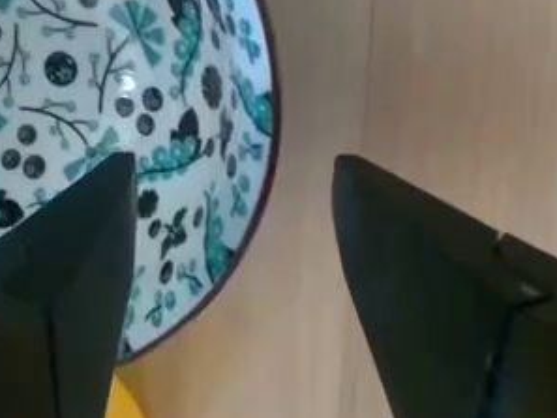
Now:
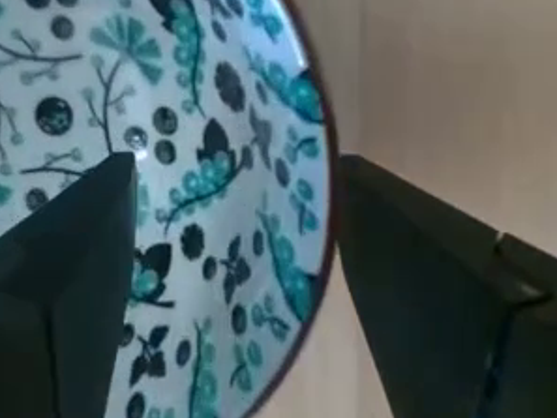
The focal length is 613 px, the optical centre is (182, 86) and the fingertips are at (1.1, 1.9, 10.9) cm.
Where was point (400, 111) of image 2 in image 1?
[399, 108]
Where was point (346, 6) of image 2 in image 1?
[357, 9]
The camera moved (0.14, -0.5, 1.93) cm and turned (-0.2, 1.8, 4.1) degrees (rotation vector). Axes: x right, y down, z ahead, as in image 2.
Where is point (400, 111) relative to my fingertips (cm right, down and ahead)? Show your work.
In image 1: (399, 108)
Lens distortion: small
Corrected for the turn = (399, 108) rotated by (0.2, -1.8, -4.1) degrees = (378, 91)
Shift in x = 378 - 400 = -22 px
Pixels from centre = 378 - 182 = 196 px
Depth = (focal length · move right - pixels from centre · move ahead) / shift = (613 · 0.14 - 196 · 1.93) / (-22) = (85.82 - 378.28) / (-22) = -292.46 / (-22) = 13.3 cm
Right of the camera = (x - centre x) · depth / focal length = (400 - 182) · 13.3 / 613 = 4.7 cm
Down from the camera = (y - centre y) · depth / focal length = (111 - 86) · 13.3 / 613 = 0.5 cm
From the fingertips = (right, down, depth) - fingertips = (4.7, 0.5, 13.3) - (1.1, 1.9, 10.9) = (3.6, -1.4, 2.4) cm
Between the fingers? no
